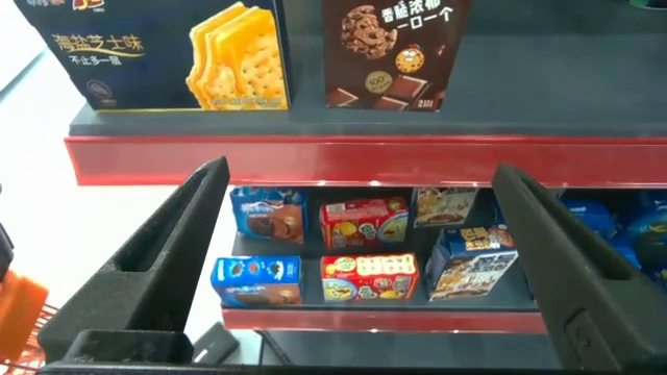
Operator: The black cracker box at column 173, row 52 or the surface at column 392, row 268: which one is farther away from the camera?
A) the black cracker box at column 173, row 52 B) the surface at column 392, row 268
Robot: B) the surface at column 392, row 268
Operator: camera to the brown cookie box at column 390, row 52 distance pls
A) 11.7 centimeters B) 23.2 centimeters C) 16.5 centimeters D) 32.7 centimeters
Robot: B) 23.2 centimeters
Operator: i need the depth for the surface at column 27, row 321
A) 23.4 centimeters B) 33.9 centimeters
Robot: B) 33.9 centimeters
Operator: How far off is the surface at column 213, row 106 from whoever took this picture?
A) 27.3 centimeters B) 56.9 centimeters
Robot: A) 27.3 centimeters
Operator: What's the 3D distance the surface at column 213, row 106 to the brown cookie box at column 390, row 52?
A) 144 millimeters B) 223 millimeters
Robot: A) 144 millimeters
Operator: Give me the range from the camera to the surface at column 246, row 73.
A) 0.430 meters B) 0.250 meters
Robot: B) 0.250 meters
